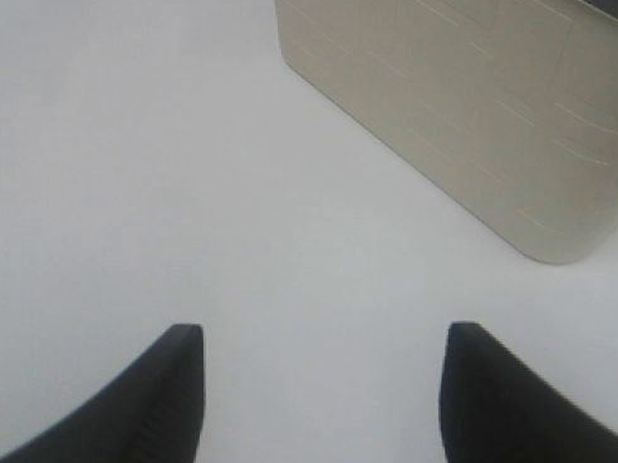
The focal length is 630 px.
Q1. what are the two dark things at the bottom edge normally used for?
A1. gripping and picking things up

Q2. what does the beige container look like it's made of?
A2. It looks like molded plastic.

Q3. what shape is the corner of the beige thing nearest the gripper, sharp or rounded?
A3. rounded

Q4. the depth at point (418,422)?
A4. about 355 millimeters

